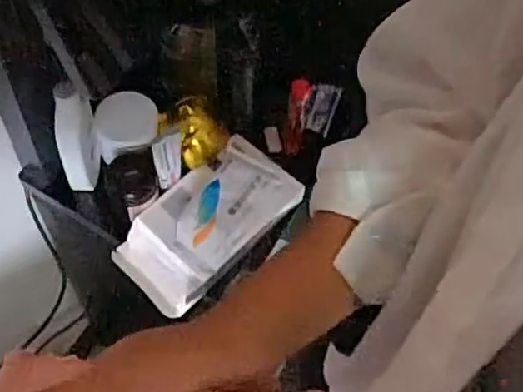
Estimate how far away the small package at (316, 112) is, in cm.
83.5
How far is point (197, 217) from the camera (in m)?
0.699
